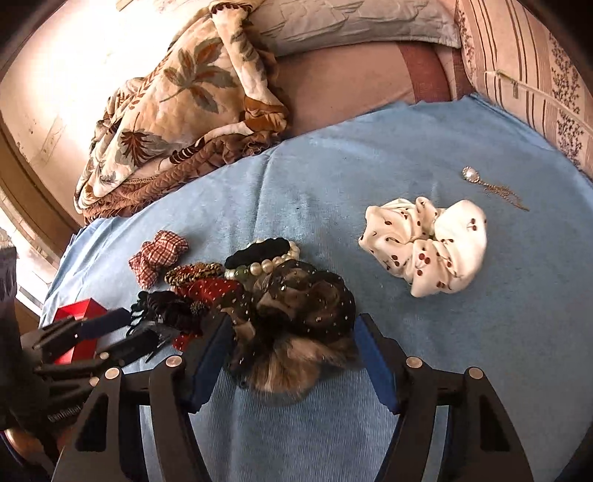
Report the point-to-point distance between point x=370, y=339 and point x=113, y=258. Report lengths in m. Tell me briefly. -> Estimated: 0.480m.
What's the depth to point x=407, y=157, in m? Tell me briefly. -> Close to 0.220m.
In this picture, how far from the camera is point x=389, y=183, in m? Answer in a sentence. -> Point x=389, y=183 sits about 0.205m away.
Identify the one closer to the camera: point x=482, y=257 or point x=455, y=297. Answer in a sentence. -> It's point x=482, y=257.
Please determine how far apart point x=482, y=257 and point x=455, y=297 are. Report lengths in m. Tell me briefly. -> Best guess: 0.040m.
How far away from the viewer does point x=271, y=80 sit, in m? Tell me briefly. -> Maybe 0.284m.
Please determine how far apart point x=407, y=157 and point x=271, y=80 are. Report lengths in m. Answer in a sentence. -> The distance is about 0.245m.
